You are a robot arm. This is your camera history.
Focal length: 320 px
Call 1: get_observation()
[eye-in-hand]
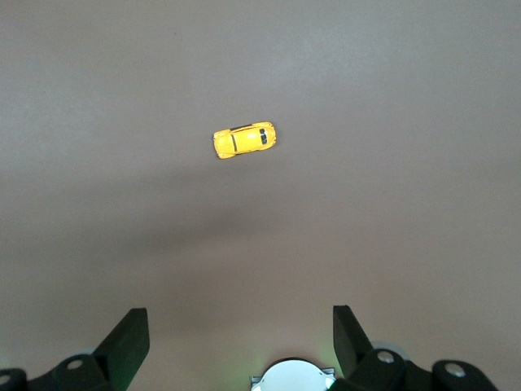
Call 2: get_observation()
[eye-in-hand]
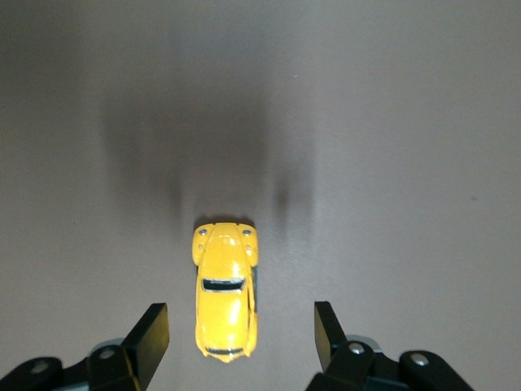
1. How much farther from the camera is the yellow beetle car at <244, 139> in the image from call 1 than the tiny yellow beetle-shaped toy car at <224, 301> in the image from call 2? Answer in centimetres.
30.8 centimetres
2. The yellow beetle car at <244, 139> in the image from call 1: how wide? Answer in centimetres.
about 4.2 centimetres
